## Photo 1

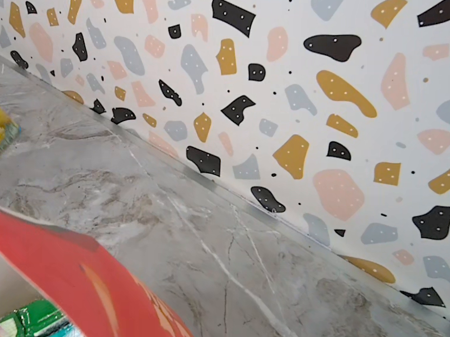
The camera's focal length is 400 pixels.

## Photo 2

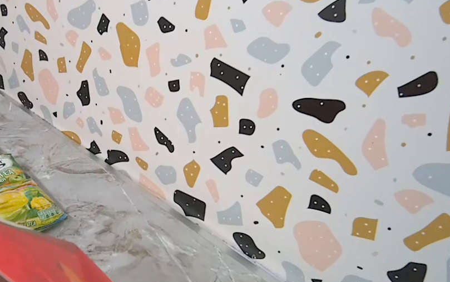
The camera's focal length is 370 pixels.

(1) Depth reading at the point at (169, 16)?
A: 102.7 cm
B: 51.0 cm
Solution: B
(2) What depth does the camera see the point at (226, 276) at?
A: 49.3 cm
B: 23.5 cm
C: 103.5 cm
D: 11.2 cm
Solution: A
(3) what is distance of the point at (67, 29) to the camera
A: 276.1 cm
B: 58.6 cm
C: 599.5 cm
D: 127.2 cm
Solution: B
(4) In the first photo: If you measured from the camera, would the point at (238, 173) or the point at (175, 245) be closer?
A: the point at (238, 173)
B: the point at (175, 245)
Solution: B
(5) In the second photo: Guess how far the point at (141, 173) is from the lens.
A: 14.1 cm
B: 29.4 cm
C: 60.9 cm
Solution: C
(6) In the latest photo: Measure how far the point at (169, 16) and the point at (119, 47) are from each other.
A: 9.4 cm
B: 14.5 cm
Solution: A
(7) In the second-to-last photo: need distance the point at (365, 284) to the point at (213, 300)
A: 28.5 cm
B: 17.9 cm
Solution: B
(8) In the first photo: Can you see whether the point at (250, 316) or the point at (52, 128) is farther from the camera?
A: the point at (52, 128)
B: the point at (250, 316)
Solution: A
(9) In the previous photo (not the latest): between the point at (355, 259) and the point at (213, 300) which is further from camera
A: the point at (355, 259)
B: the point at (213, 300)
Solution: A
